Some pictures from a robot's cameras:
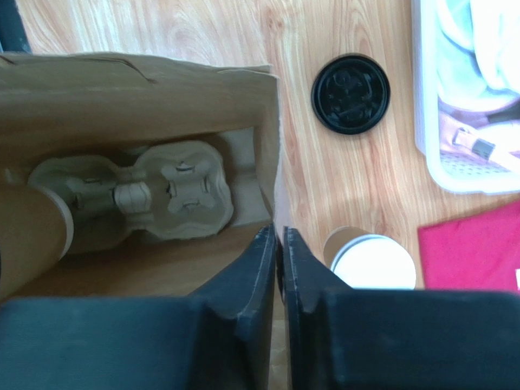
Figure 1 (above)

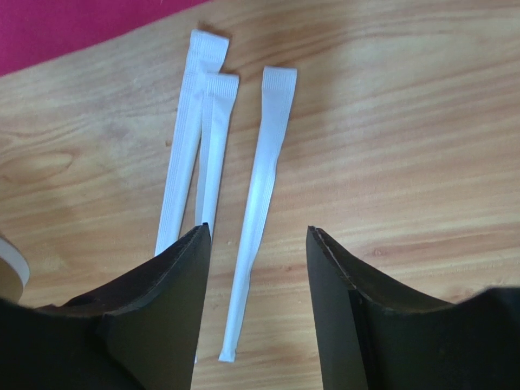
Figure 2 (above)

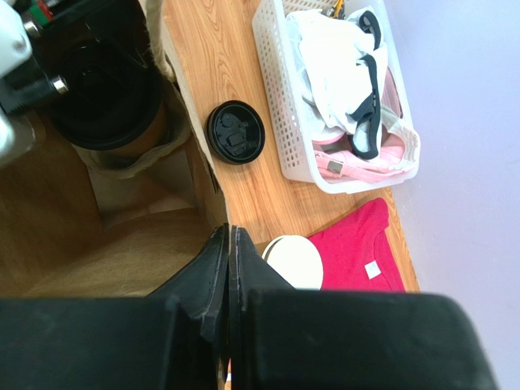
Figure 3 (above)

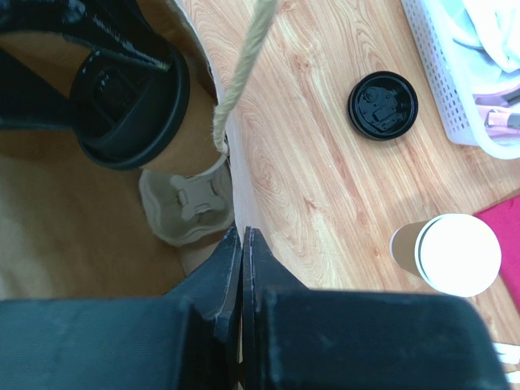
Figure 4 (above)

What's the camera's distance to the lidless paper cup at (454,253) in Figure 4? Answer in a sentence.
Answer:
The lidless paper cup at (454,253) in Figure 4 sits about 15.1 inches away.
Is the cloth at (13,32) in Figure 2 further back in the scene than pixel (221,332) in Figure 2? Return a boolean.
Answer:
false
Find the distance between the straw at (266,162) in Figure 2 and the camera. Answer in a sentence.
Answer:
It's roughly 6.8 inches from the lens.
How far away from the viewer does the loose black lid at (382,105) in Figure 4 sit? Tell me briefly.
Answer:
Around 18.9 inches.
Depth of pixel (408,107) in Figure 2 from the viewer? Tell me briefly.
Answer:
Roughly 6.2 inches from the viewpoint.
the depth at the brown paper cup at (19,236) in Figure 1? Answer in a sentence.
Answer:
It's about 8.3 inches away.
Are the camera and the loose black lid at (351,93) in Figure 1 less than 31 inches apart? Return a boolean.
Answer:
true
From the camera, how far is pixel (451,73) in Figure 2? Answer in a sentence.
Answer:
Pixel (451,73) in Figure 2 sits about 5.8 inches away.
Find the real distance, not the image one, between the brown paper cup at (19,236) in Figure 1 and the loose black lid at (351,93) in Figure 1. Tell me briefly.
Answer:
About 13.7 inches.
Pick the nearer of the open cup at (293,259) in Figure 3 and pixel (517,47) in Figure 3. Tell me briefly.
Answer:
Going with the open cup at (293,259) in Figure 3.
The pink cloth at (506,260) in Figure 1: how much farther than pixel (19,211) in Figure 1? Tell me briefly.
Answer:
9.2 inches behind.
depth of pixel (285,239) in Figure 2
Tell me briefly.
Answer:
Approximately 8.1 inches.
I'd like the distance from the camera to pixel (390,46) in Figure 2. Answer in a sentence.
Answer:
Pixel (390,46) in Figure 2 sits about 5.6 inches away.
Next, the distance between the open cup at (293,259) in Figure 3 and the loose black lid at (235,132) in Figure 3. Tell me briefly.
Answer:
Roughly 7.9 inches in a straight line.
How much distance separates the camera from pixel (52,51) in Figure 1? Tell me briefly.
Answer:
Roughly 15.8 inches.
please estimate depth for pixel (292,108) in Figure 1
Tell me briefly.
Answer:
About 16.8 inches.
